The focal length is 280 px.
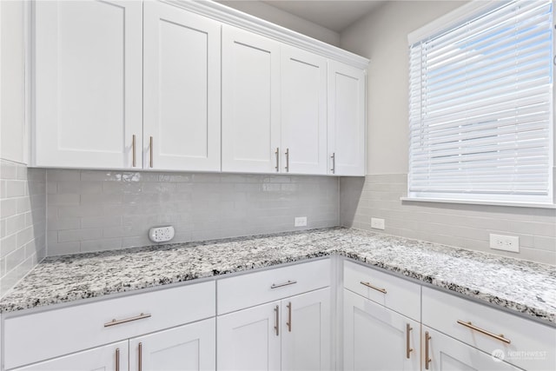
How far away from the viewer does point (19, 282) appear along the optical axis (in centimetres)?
109

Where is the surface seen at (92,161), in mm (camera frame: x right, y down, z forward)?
(-874, -115, 1309)

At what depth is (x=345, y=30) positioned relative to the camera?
2.54 m

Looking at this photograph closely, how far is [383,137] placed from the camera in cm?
220

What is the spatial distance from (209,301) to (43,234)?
946 mm

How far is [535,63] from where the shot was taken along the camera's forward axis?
1414 millimetres

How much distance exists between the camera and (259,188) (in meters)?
2.16

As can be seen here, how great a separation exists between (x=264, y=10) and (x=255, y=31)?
593mm

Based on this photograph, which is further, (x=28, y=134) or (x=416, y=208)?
(x=416, y=208)

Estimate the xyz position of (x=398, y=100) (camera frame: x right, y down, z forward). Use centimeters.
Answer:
(90, -64, 208)

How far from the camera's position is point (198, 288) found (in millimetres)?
1239

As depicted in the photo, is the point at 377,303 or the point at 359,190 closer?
the point at 377,303

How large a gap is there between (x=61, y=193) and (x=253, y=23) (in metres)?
1.48

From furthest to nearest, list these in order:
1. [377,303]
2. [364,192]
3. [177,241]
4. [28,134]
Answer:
[364,192]
[177,241]
[377,303]
[28,134]

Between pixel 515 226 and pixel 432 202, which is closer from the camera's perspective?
pixel 515 226

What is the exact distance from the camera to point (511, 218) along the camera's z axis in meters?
1.49

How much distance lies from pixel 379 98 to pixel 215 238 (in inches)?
65.9

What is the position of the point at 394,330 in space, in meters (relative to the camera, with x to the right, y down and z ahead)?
(0.58, 0.72, 1.38)

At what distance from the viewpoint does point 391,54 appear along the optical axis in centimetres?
213

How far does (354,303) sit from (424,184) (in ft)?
3.16

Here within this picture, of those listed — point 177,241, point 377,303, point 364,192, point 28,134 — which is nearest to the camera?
point 28,134

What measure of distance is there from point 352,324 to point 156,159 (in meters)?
1.42

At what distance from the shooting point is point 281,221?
2.25 metres
